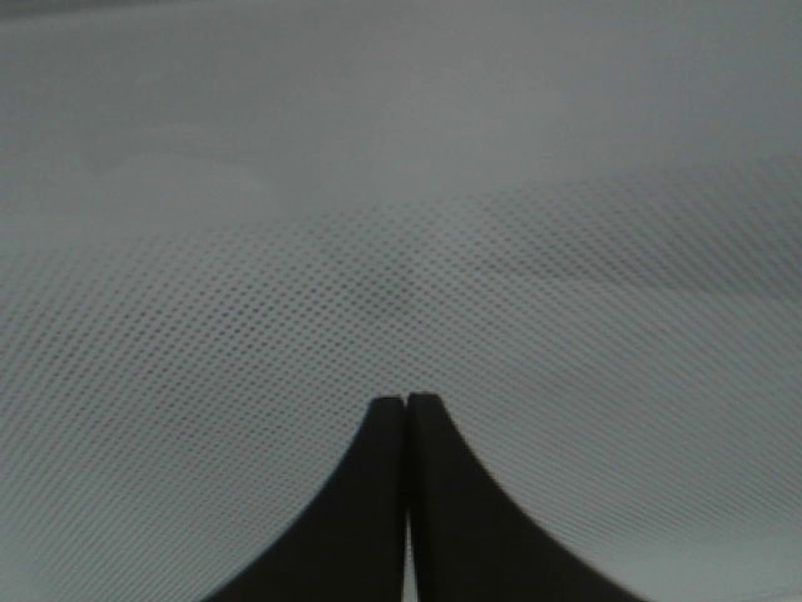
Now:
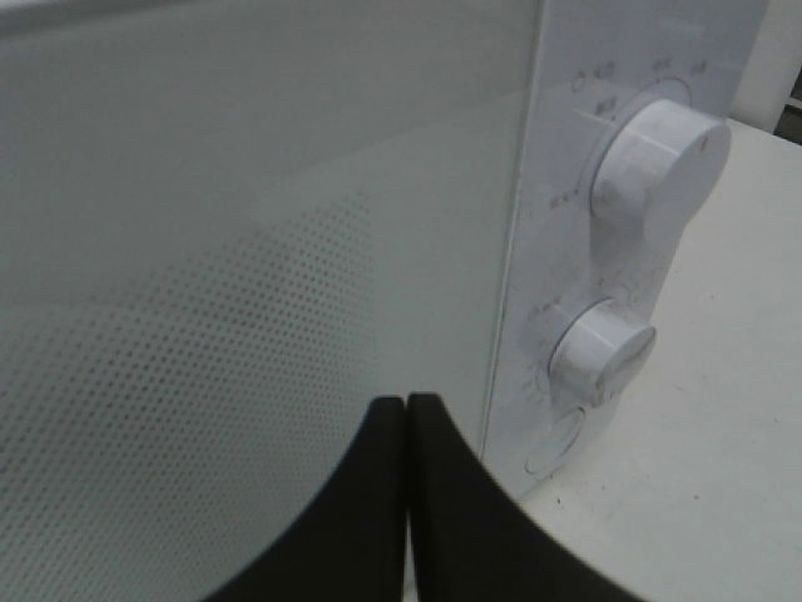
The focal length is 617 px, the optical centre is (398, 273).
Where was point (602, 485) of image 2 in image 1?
out of view
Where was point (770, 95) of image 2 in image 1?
out of view
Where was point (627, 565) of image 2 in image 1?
out of view
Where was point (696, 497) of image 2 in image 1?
out of view
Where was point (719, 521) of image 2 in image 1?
out of view
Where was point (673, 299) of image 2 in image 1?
out of view
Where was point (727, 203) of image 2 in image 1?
out of view
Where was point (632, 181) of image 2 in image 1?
out of view
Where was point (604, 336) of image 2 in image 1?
out of view
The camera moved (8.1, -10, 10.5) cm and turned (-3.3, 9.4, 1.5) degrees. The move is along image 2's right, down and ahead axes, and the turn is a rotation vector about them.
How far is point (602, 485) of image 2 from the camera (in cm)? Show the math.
Match in image 1: out of view, so can't triangulate
Estimated depth: about 30.8 cm
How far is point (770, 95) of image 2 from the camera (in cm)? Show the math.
Match in image 1: out of view, so can't triangulate
Estimated depth: about 58.0 cm
